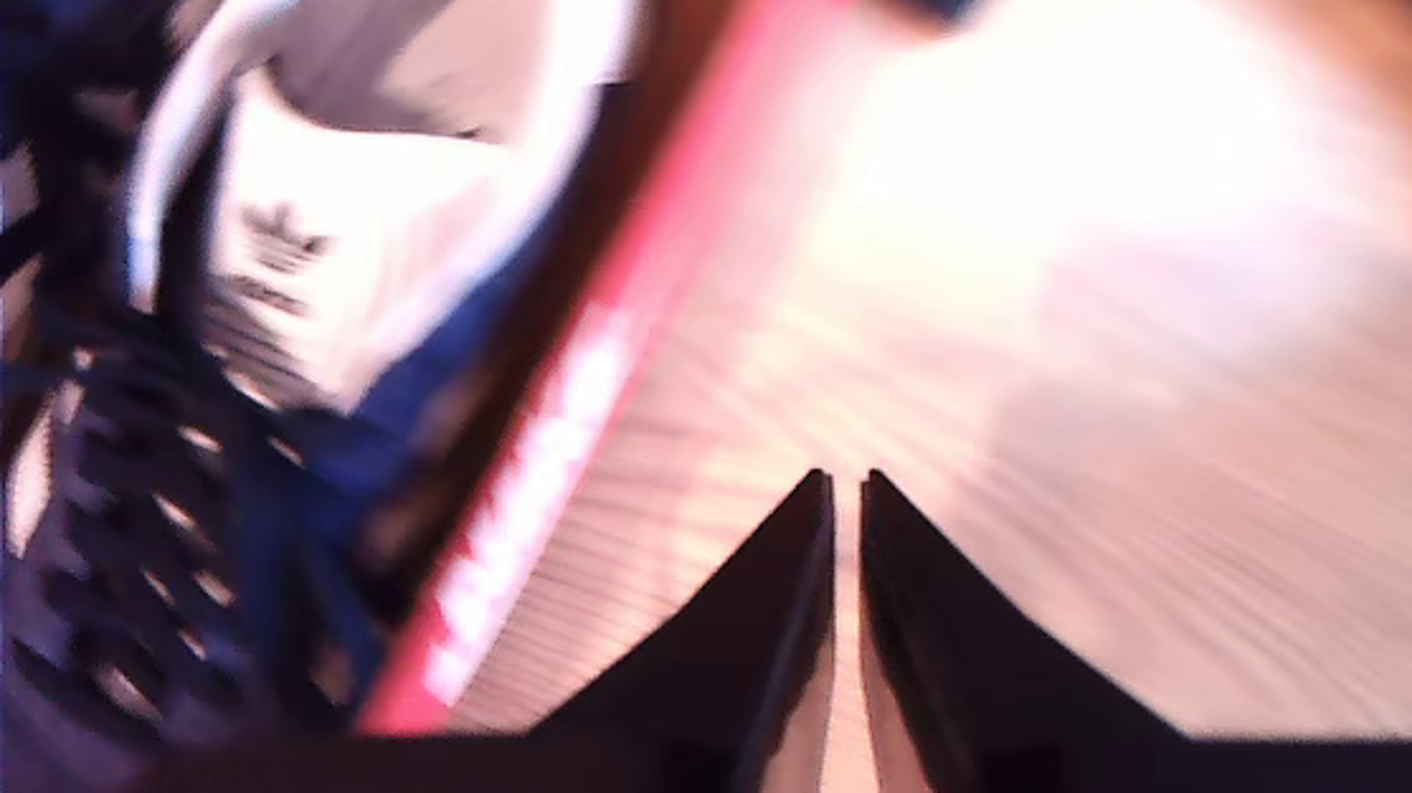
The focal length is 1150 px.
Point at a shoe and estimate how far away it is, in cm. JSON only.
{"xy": [401, 77], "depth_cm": 28.9}
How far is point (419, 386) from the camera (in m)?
0.22
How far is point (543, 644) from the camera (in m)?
0.28
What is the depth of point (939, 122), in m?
0.32
